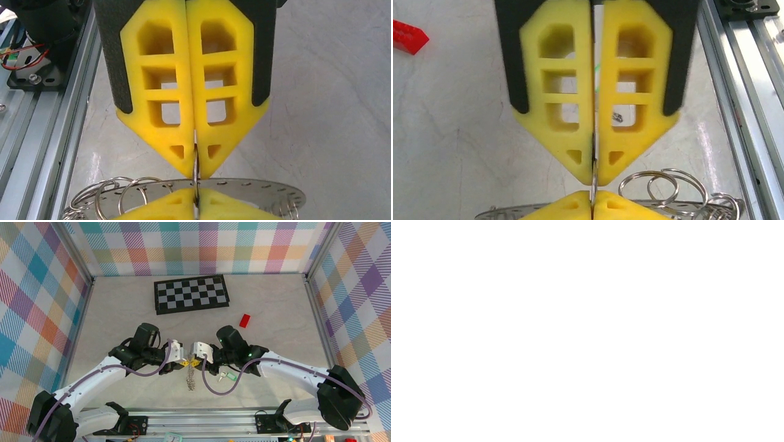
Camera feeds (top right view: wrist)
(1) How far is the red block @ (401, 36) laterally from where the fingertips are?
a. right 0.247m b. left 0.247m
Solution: b.
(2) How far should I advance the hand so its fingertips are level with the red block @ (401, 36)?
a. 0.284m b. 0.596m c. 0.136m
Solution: a.
